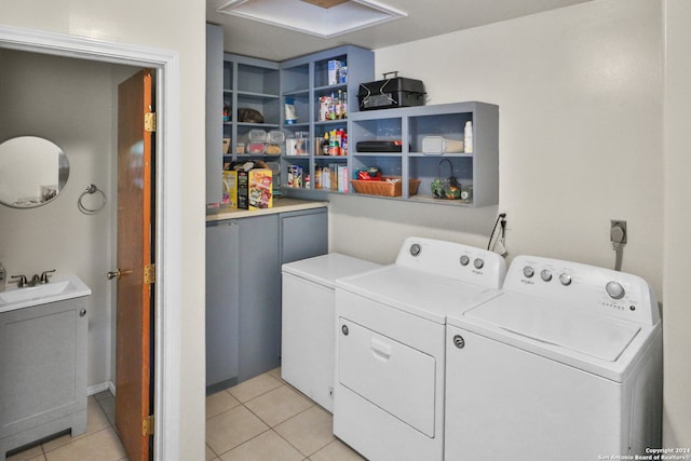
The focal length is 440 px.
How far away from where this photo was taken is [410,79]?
2.83 meters

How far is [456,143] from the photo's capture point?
2588 mm

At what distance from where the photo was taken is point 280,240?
3.23 m

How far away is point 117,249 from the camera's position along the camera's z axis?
8.95 ft

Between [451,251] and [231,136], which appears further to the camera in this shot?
[231,136]

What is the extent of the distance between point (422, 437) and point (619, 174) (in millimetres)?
1556

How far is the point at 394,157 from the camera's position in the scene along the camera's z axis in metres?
3.08

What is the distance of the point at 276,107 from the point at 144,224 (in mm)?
2023

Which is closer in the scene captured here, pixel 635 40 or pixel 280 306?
pixel 635 40

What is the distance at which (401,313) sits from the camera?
2.09m

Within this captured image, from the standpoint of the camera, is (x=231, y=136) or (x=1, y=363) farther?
(x=231, y=136)

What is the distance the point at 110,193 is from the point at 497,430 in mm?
2629

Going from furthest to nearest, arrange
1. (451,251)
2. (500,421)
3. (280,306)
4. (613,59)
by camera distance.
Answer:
(280,306)
(451,251)
(613,59)
(500,421)

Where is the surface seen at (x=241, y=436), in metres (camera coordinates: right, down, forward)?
(-0.60, 1.19, 2.54)

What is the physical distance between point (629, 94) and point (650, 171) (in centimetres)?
37

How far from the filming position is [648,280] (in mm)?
2062

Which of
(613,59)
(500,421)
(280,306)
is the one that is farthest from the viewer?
(280,306)

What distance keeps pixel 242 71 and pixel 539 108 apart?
2410 millimetres

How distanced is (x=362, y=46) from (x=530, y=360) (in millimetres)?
2344

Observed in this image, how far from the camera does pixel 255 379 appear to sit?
10.5ft

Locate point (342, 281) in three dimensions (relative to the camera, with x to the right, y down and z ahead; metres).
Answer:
(-0.01, 0.28, 2.41)

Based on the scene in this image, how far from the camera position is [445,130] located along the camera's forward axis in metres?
2.79

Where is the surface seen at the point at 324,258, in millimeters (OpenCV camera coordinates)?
(-154, 205, 3236)
